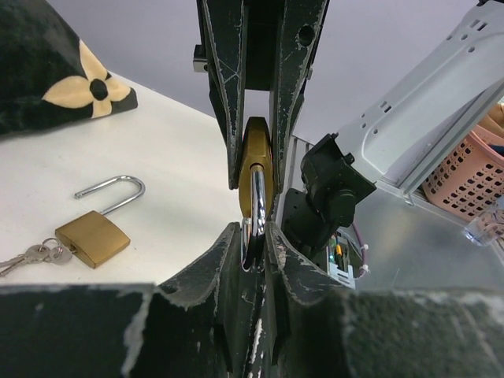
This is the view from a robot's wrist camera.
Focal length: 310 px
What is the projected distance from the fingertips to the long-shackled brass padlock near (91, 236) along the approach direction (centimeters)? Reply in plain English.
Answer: Looks like 7.9 cm.
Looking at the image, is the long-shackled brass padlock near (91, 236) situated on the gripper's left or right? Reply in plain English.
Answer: The answer is left.
